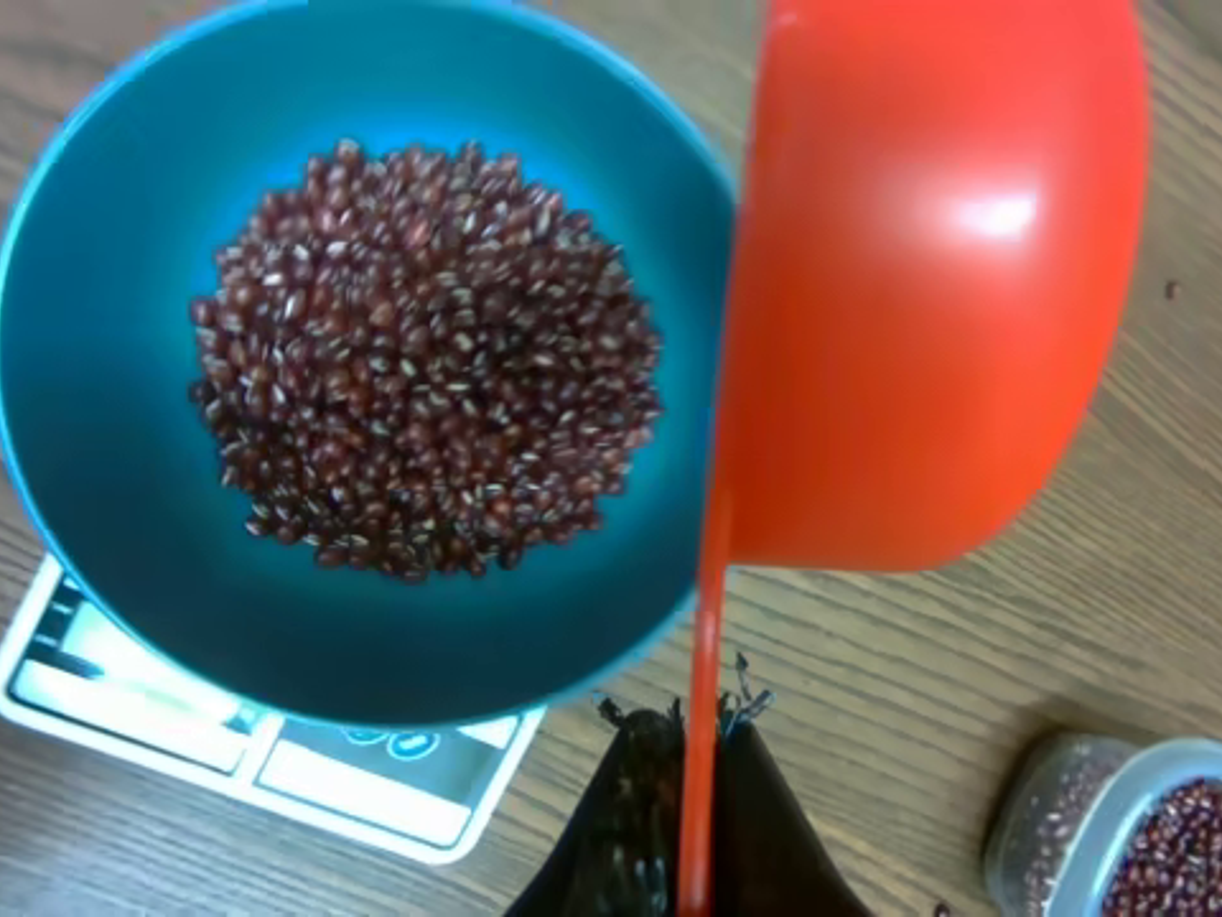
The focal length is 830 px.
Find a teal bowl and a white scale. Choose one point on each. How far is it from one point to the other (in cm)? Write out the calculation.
Teal bowl: pixel (350, 648), depth ≈ 21.1 cm
White scale: pixel (400, 790), depth ≈ 26.7 cm
Offset in the image plane ≈ 6.0 cm
Depth offset = 26.7 − 21.1 = 5.6 cm
Total distance = √(offset in the image plane² + depth offset²) = √(6.0² + 5.6²) = 8.2 cm
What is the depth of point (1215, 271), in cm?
36.4
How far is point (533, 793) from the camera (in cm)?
29.4
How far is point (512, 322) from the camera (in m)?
0.23
